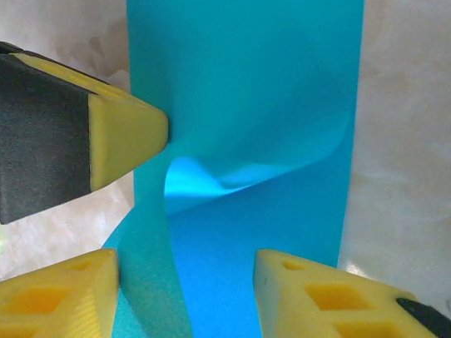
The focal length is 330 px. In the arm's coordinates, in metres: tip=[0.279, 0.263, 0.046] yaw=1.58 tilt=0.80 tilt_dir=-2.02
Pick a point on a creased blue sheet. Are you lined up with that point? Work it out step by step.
Creased blue sheet: at (246, 26)
Spot straight below the gripper: (252, 229)
Error right in the image ~ -0.003 m
Error up in the image ~ 0.071 m
Image right, in the arm's axes = (cos(yaw), sin(yaw)) = (cos(1.58), sin(1.58)) = (-0.009, 1.000)
Image up, in the arm's axes = (-sin(yaw), cos(yaw)) = (-1.000, -0.009)
Move = error right * image right + error up * image up = -0.003 * (-0.009, 1.000) + 0.071 * (-1.000, -0.009) = (-0.071, -0.004) m
Target = tip + move = (0.279, 0.263) + (-0.071, -0.004) = (0.208, 0.259) m
Length of the move = sqrt((-0.071)**2 + (-0.004)**2) = 0.071 m
Lined up (within 0.02 m)? 0.071 >= 0.02, so no
